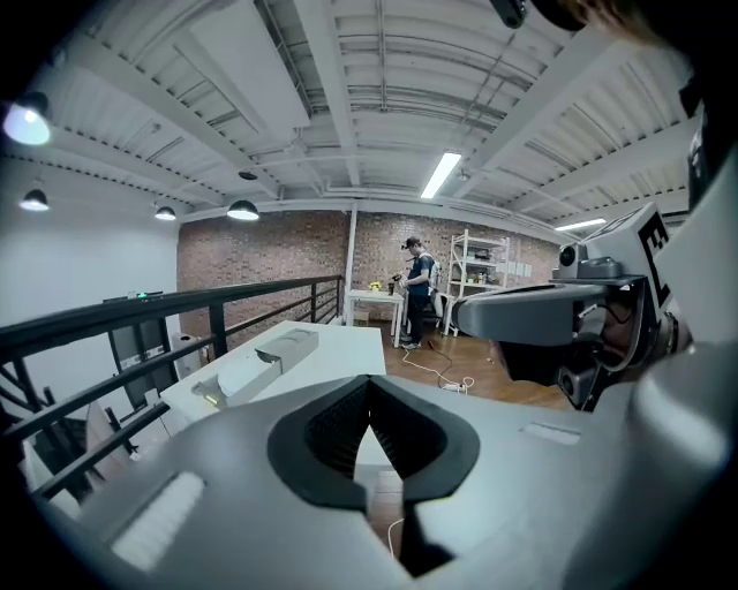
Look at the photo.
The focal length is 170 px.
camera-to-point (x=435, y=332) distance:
318 cm.
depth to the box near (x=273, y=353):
49 cm.
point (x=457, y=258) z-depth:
310 cm.
